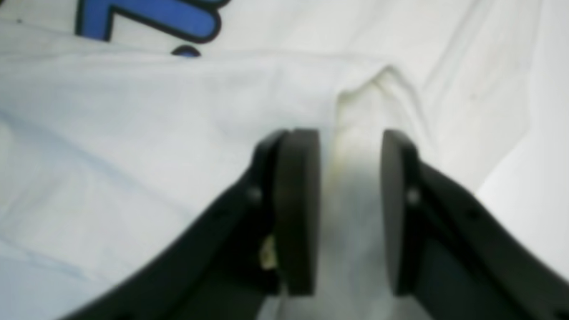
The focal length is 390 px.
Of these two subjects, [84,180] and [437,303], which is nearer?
[437,303]

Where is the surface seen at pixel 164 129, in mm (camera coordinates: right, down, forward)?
(-50, -13, 179)

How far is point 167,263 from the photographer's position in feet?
0.24

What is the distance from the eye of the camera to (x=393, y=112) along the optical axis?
14.7 cm

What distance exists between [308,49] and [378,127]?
5.4 cm

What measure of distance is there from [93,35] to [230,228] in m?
0.17

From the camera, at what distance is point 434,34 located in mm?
162

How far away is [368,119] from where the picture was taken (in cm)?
15.5

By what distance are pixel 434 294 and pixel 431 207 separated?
2.0 centimetres

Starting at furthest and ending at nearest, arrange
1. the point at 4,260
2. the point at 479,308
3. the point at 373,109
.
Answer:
the point at 4,260 > the point at 373,109 > the point at 479,308

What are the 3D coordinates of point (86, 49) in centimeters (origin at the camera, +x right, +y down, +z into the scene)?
(-9.2, -5.2, 20.7)

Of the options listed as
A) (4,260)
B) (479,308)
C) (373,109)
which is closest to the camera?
(479,308)

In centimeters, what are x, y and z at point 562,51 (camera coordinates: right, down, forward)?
(12.0, -4.7, 15.5)

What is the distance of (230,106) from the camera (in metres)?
0.16

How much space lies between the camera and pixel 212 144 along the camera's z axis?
0.17 metres

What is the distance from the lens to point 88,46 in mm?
208

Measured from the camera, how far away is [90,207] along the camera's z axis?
196 millimetres

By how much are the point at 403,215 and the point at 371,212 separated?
0.240 feet

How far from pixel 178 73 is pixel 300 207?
99mm

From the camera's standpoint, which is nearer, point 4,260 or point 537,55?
point 537,55

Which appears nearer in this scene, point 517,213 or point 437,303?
point 437,303

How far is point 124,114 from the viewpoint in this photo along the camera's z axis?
0.18 m

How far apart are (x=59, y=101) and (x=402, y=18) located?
6.21 inches
